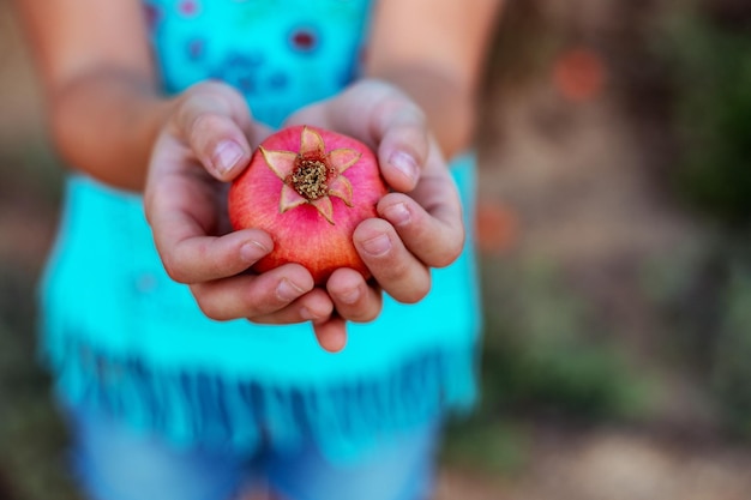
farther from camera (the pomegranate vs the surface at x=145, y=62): The surface at x=145, y=62.
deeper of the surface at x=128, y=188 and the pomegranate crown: The surface at x=128, y=188.
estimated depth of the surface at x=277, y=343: 641 millimetres.
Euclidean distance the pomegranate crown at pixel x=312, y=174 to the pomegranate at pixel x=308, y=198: 10 millimetres.
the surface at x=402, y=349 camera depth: 664 millimetres.
